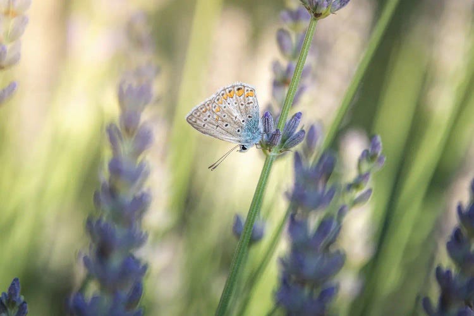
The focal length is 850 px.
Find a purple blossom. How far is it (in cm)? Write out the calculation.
Position in the image: (321, 239)
Edge pixels: (300, 313), (319, 127)
Size in the image = √((319 - 300)² + (313 - 127)²) = 187 px
Physical size ≈ 4.4 cm
Distance from the camera = focal length · physical size / size in the image = 850 · 4.4 / 187 = 20.0 cm
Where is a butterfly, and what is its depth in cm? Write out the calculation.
Position in the image: (229, 117)
Edge pixels: (187, 121), (259, 114)
Size in the image = √((259 - 187)² + (121 - 114)²) = 72 px
Physical size ≈ 1.7 cm
Distance from the camera = focal length · physical size / size in the image = 850 · 1.7 / 72 = 20.1 cm
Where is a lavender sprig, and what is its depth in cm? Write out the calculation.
Position in the image: (121, 208)
Edge pixels: (106, 313), (140, 68)
Size in the image = √((140 - 106)² + (313 - 68)²) = 247 px
Physical size ≈ 5.5 cm
Distance from the camera = focal length · physical size / size in the image = 850 · 5.5 / 247 = 18.9 cm
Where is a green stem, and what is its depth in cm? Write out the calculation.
Position in the image: (244, 237)
Edge pixels: (219, 315), (272, 155)
Size in the image = √((272 - 219)² + (315 - 155)²) = 169 px
Physical size ≈ 3.4 cm
Distance from the camera = focal length · physical size / size in the image = 850 · 3.4 / 169 = 17.1 cm
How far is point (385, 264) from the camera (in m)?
0.276
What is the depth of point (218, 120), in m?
0.198
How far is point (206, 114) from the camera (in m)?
0.198
